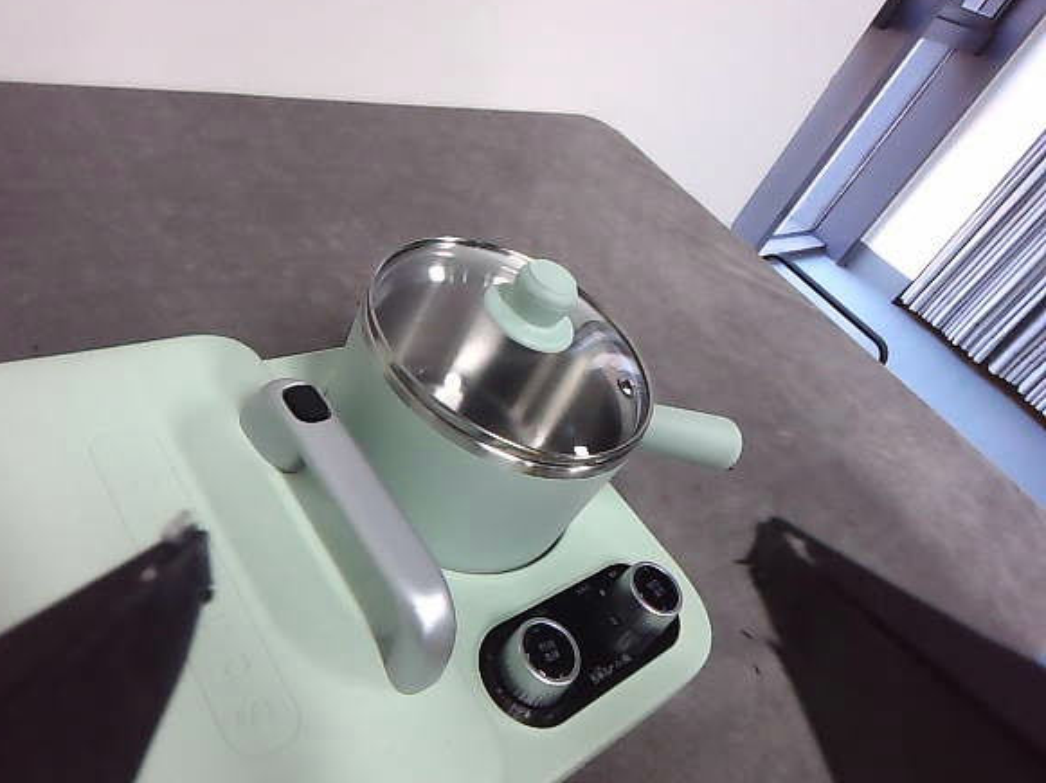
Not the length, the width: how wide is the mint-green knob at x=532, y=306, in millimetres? I'd put it at 40 millimetres.
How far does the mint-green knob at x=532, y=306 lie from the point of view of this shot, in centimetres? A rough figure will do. That's 39 centimetres.
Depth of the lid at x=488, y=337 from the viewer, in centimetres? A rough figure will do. 39 centimetres.
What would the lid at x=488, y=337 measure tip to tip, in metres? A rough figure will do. I'd say 0.15 metres.
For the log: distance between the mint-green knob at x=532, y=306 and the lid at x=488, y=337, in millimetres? It's about 26 millimetres.
